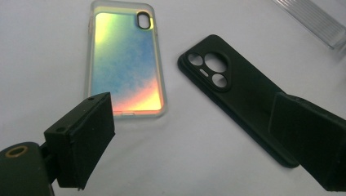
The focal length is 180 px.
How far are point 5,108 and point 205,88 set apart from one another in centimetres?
17.7

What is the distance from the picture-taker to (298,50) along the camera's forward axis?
27.1 centimetres

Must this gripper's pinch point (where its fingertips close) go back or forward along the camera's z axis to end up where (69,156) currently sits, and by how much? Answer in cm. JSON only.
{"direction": "back", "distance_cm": 4.9}

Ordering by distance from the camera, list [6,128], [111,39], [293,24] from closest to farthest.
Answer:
[6,128]
[111,39]
[293,24]

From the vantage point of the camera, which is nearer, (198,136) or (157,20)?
(198,136)

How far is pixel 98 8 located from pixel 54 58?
0.086 metres

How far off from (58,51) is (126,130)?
0.353ft

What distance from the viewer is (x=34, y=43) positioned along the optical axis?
0.175 metres

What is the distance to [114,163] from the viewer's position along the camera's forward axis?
14.4 cm

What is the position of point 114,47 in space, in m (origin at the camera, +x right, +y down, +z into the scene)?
(-0.064, -0.056, 0.195)

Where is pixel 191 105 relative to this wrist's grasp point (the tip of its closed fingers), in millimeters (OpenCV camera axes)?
(9, 6, 73)

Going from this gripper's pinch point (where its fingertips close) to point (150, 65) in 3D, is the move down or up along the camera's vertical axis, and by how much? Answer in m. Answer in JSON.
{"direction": "up", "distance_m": 0.038}

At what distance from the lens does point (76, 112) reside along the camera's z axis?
7.6 cm

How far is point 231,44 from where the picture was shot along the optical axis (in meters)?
0.242

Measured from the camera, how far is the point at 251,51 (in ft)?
0.803

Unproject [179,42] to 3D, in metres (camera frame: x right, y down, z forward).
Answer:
(0.009, -0.070, 0.222)

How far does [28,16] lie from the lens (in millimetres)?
188

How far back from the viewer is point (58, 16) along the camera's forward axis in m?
0.196

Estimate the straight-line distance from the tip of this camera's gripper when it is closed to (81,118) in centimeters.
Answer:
6.2

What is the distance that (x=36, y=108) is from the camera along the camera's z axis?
148mm

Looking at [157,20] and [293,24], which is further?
[293,24]

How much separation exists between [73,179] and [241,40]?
0.255 m

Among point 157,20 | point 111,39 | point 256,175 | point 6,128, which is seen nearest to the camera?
point 6,128

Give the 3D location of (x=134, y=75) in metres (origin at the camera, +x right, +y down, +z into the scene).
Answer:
(-0.040, -0.024, 0.185)

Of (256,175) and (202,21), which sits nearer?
(256,175)

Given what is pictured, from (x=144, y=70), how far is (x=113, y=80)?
34mm

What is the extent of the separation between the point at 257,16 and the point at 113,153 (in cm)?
29.4
